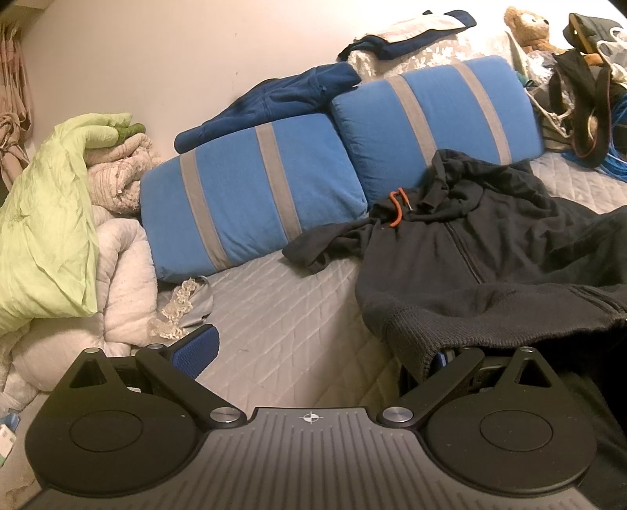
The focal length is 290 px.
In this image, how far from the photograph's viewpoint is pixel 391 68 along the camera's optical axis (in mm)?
639

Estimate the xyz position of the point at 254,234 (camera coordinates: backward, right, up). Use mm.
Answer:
(-651, -128, 60)

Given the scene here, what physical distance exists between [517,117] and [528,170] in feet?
0.721

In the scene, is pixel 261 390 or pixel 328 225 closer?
pixel 261 390

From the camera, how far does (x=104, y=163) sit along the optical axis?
619 mm

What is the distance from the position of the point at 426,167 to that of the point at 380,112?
0.164 meters

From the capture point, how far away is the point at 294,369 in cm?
32.7

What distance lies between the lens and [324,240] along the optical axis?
1.748 ft

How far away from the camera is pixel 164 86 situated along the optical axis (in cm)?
76.7

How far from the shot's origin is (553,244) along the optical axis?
0.909 feet

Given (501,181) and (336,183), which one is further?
(336,183)

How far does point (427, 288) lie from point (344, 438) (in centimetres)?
33.5

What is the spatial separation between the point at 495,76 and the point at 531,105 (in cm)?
12.5

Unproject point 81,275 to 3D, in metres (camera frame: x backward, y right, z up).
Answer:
(-0.362, -0.368, -0.024)

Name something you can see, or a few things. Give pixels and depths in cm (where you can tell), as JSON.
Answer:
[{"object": "grey quilted bed cover", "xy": [294, 314], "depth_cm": 43.5}, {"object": "dark zip hoodie", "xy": [470, 255], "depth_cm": 37.4}, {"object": "orange drawstring", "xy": [397, 206], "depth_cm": 53.5}, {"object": "teddy bear", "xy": [526, 23]}, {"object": "navy garment", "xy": [274, 102], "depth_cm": 65.3}, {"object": "green sheet", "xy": [42, 219]}]

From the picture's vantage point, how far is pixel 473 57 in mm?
592

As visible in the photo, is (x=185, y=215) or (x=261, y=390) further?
(x=185, y=215)

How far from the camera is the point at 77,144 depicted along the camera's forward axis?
44.5 cm
